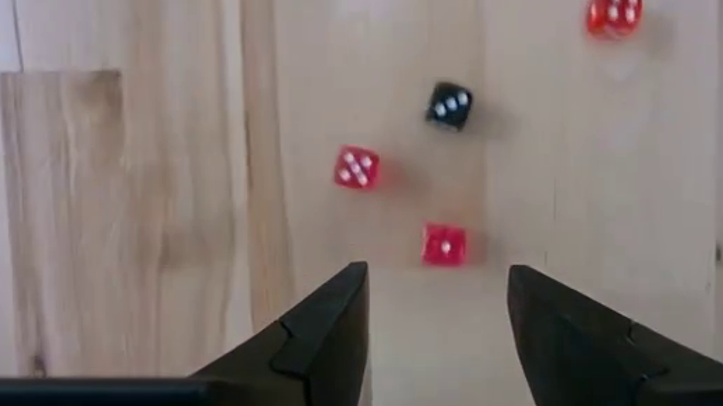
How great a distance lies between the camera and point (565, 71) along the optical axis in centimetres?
16.7

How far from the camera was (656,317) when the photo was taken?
169 millimetres

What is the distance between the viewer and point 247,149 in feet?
0.565

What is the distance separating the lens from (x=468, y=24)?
0.168 metres

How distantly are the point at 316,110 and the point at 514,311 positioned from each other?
108 mm

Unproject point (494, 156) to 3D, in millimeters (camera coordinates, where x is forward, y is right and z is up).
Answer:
(169, 51, 18)

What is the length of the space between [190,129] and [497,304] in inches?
5.26

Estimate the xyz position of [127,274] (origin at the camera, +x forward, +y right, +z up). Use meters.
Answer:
(0.175, -0.087, -0.027)

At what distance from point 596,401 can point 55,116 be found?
193 mm

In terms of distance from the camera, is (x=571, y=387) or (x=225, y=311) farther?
(x=225, y=311)

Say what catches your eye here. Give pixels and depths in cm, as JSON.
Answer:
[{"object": "black die", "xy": [450, 105], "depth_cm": 15.7}, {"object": "orange-red die", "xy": [614, 11], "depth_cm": 15.6}, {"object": "red die", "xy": [444, 244], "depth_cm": 16.6}]

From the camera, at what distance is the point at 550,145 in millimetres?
168

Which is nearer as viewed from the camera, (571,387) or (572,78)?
(571,387)

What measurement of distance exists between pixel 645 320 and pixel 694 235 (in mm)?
39

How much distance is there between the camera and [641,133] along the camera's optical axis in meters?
0.167

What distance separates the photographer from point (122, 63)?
6.79 inches

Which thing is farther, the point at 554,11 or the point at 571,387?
the point at 554,11

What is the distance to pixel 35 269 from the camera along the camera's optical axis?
0.176 metres
